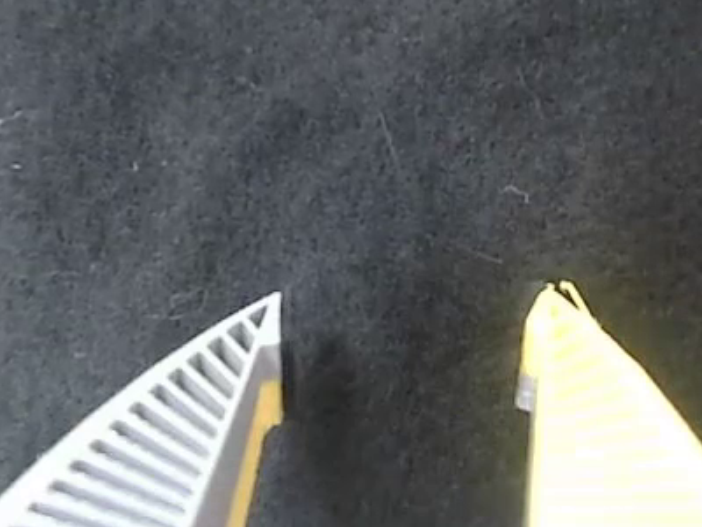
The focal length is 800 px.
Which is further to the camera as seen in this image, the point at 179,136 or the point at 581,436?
the point at 179,136

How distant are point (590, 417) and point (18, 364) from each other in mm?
95

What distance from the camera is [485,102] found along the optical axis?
134mm

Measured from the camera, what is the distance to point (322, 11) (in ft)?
0.44

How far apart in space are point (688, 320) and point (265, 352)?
0.07 metres

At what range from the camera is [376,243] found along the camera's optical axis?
5.35 inches

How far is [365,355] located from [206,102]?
51mm

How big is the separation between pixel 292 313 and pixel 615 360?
53 mm

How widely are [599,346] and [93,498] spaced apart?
6.8 centimetres

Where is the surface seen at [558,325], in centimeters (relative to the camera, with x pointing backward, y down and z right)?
(-11.8, 0.9, 3.0)

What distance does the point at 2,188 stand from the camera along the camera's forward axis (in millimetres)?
139

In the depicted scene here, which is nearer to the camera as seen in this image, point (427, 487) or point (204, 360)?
point (204, 360)

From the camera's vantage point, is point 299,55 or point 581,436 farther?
point 299,55

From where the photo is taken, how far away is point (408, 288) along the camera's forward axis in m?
0.14

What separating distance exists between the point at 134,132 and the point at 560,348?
79 mm

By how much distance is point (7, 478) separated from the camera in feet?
0.46

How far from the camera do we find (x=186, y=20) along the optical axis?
0.14m

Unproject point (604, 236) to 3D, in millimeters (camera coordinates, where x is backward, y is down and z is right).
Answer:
(-134, -5, 42)

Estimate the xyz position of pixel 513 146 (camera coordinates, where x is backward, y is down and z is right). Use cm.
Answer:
(-13.4, -2.0, 2.7)

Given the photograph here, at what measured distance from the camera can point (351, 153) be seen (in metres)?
0.14

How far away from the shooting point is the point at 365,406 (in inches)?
5.41
